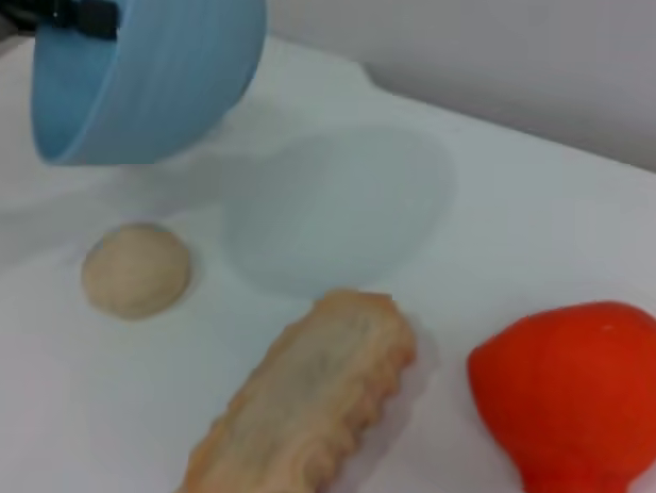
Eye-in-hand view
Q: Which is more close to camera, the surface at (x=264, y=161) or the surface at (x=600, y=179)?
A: surface at (x=600, y=179)
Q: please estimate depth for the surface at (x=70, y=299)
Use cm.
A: 43.1
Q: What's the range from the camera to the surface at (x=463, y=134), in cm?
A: 45.2
